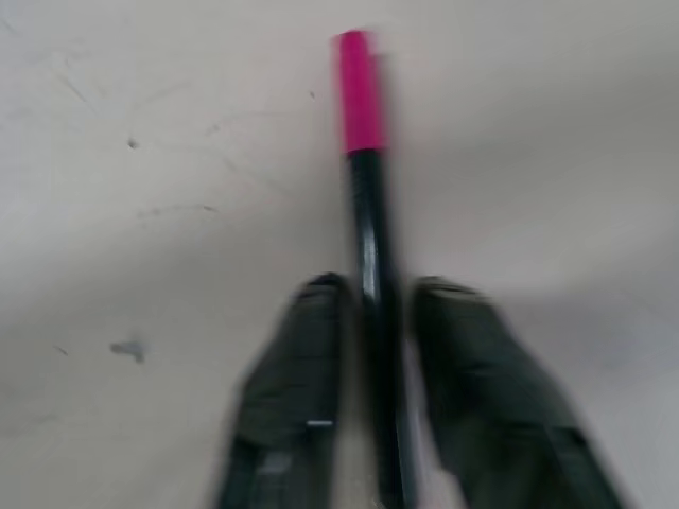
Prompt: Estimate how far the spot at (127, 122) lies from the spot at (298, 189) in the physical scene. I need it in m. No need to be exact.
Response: About 0.05 m apart.

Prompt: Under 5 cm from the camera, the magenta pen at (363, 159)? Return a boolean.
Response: false

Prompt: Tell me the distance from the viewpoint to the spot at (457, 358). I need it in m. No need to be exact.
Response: The spot at (457, 358) sits about 0.07 m away.

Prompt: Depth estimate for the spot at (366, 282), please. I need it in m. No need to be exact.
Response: About 0.09 m from the camera.

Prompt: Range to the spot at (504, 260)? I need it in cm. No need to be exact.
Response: About 10 cm.

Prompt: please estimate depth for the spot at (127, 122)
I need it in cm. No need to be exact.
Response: 11 cm.

